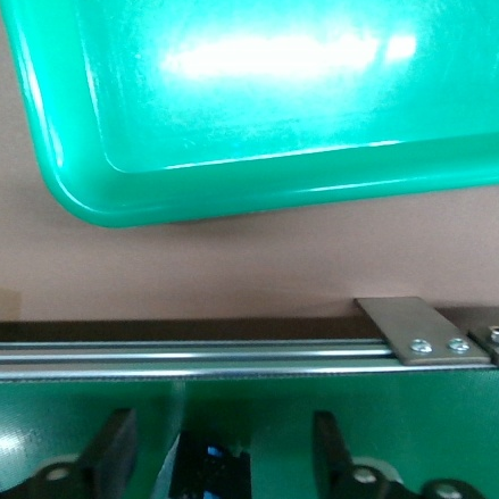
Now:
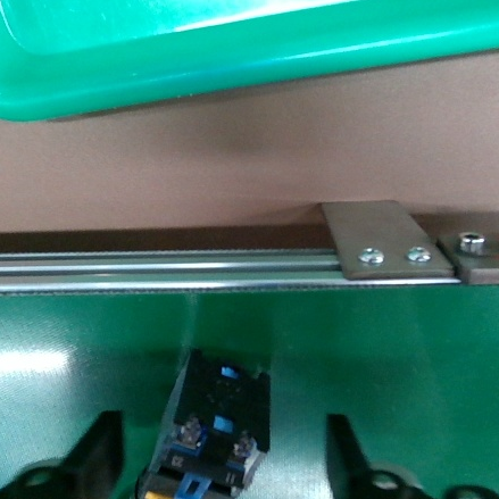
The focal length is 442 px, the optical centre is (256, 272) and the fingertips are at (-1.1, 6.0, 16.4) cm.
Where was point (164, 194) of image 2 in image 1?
[218, 290]
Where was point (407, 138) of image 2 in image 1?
[427, 246]
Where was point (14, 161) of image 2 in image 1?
[86, 259]
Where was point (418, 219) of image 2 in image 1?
[443, 313]
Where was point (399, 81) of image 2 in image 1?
[420, 204]
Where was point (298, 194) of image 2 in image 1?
[334, 291]
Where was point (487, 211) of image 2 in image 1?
[493, 306]
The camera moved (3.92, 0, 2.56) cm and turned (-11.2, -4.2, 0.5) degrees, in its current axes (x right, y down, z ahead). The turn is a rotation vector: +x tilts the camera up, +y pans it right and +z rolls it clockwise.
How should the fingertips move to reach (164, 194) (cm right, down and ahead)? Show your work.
Same point in image 1: (218, 290)
Lens distortion: small
With the camera's turn undone = (218, 290) rotated by (11.2, 4.2, -0.5) degrees = (250, 203)
Shift in x = 250 - 164 = 86 px
Pixels from centre = 250 - 256 = -6 px
Depth = (focal length * move right - pixels from centre * move ahead) / shift = (442 * 3.92 - (-6) * 2.56) / 86 = (1732.64 - (-15.36)) / 86 = 1748 / 86 = 20.3 cm
Right of the camera = (x - centre x) * depth / focal length = (164 - 256) * 20.3 / 442 = -4.2 cm
Down from the camera = (y - centre y) * depth / focal length = (194 - 272) * 20.3 / 442 = -3.6 cm
From the fingertips = (right, down, depth) - fingertips = (-4.2, -3.6, 20.3) - (-1.1, 6.0, 16.4) = (-3.1, -9.6, 3.9) cm
Between the fingers? no
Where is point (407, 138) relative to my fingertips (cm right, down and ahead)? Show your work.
Same point in image 1: (427, 246)
Lens distortion: small
With the camera's turn undone = (427, 246) rotated by (11.2, 4.2, -0.5) degrees = (471, 153)
Shift in x = 471 - 407 = 64 px
Pixels from centre = 471 - 256 = 215 px
Depth = (focal length * move right - pixels from centre * move ahead) / shift = (442 * 3.92 - 215 * 2.56) / 64 = (1732.64 - 550.4) / 64 = 1182.24 / 64 = 18.5 cm
Right of the camera = (x - centre x) * depth / focal length = (407 - 256) * 18.5 / 442 = 6.3 cm
Down from the camera = (y - centre y) * depth / focal length = (138 - 272) * 18.5 / 442 = -5.6 cm
From the fingertips = (right, down, depth) - fingertips = (6.3, -5.6, 18.5) - (-1.1, 6.0, 16.4) = (7.4, -11.6, 2.1) cm
Between the fingers? no
